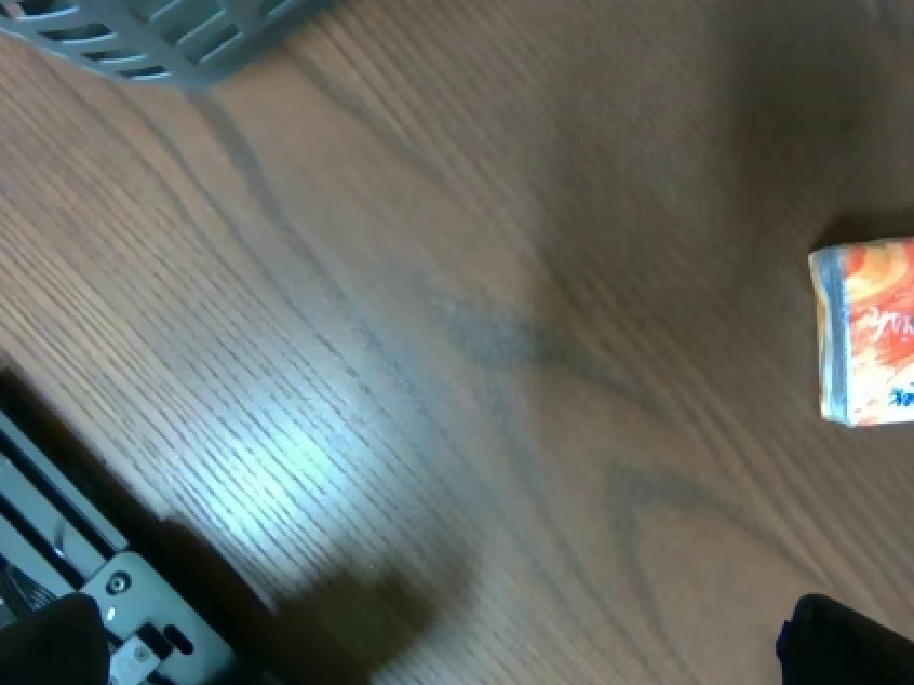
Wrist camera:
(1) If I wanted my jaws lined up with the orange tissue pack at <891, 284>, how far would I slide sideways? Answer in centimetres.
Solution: It's 17.7 cm to the right.
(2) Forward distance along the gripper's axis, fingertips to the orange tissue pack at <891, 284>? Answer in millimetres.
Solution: The orange tissue pack at <891, 284>: 191 mm.
